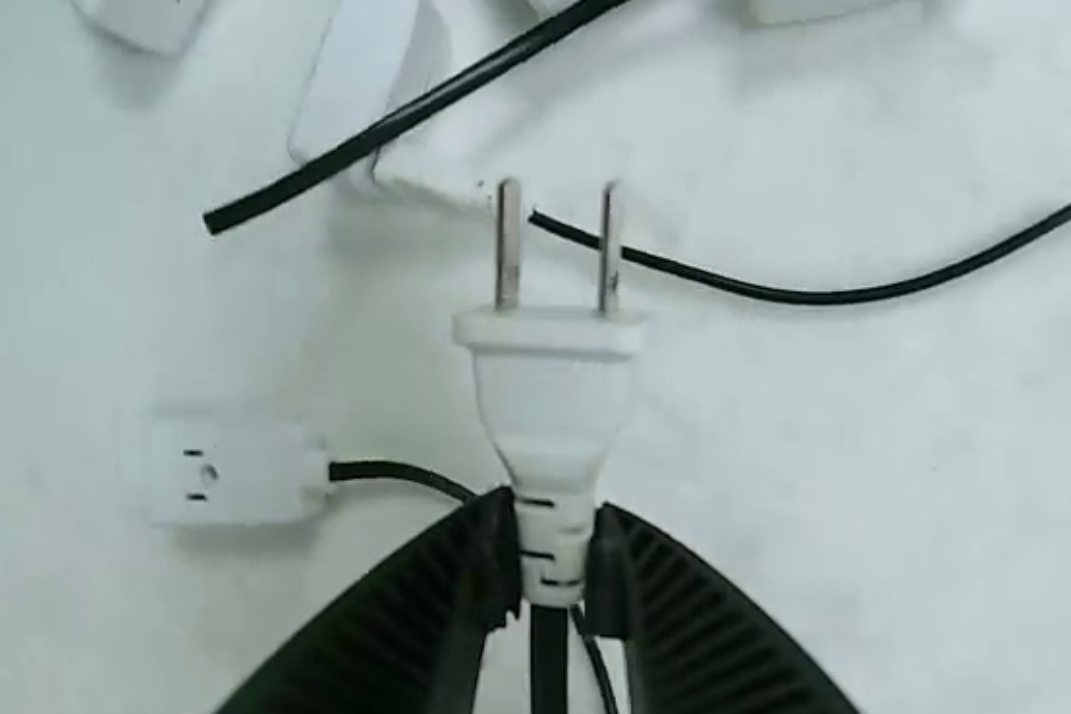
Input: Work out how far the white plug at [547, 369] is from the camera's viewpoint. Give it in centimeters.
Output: 11.9 cm or so.
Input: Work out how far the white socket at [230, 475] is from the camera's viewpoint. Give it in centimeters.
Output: 25.6 cm or so.
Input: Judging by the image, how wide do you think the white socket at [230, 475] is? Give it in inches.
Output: It measures about 1.3 in.
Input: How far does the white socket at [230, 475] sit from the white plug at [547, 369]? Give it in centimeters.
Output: Best guess: 16.9 cm.
